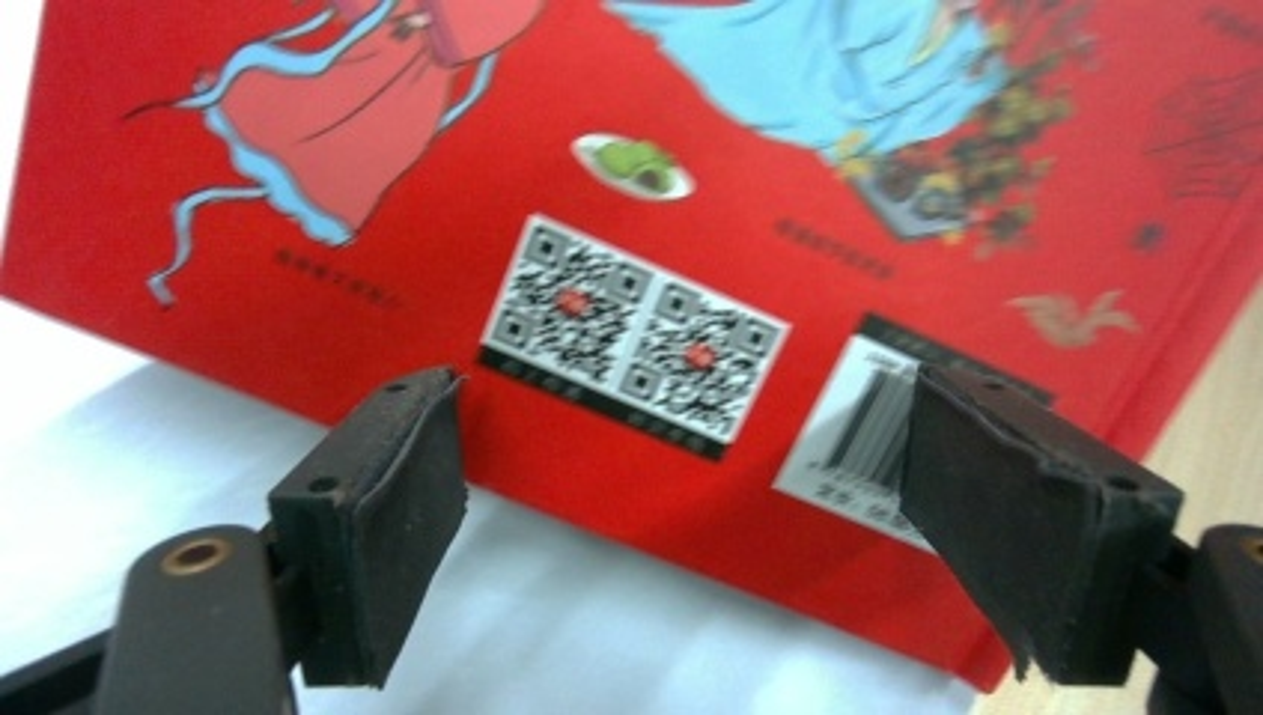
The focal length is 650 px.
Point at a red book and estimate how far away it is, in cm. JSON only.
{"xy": [668, 210], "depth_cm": 8.9}
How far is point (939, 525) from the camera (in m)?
0.086
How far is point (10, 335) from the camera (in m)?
0.119
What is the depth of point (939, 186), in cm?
9.4
